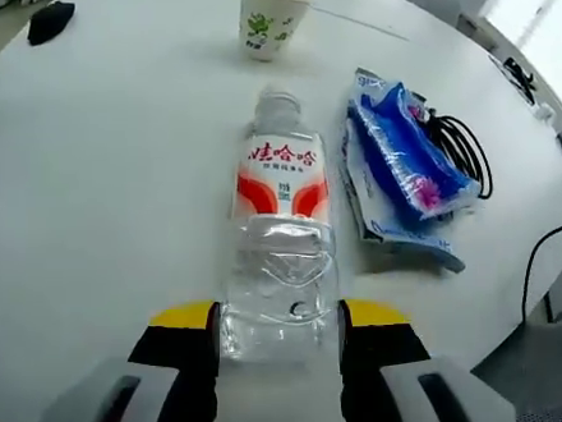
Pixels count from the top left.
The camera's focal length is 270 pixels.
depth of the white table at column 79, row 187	14.8 cm
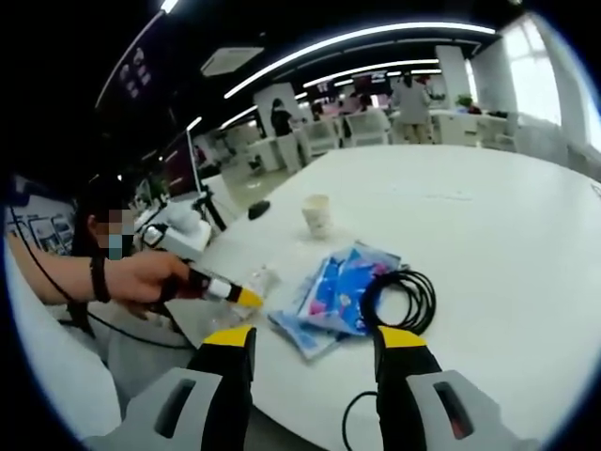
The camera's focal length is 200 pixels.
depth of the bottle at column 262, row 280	33.5 cm
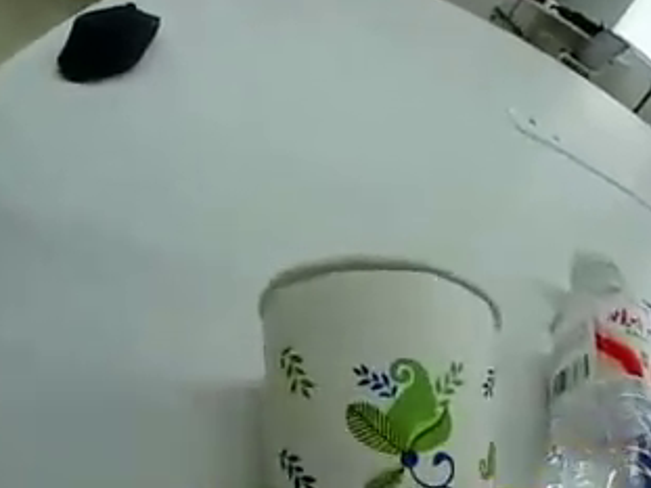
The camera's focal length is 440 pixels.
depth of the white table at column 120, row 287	16.7 cm
